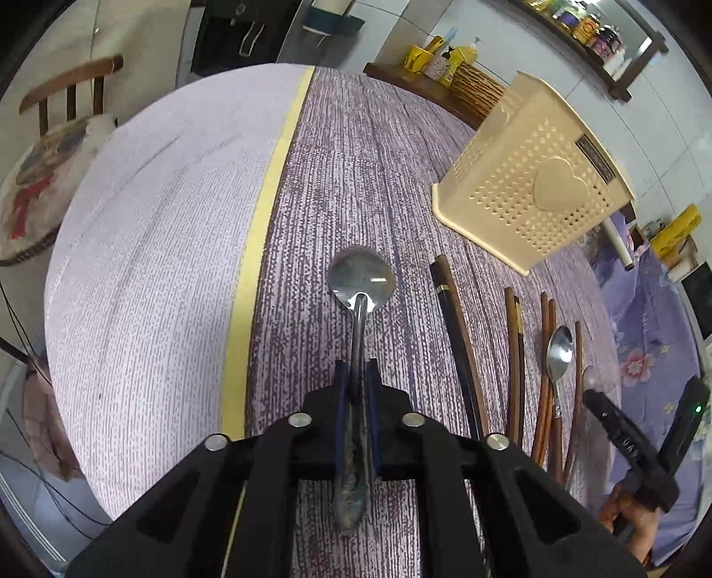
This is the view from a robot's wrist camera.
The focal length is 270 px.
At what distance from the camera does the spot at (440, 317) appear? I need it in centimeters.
Roughly 17.3 cm.
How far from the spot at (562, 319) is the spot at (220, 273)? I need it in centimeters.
Roughly 34.1 cm.
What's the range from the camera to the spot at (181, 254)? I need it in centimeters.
Roughly 12.1 cm.
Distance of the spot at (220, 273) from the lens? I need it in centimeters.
Roughly 12.6 cm.
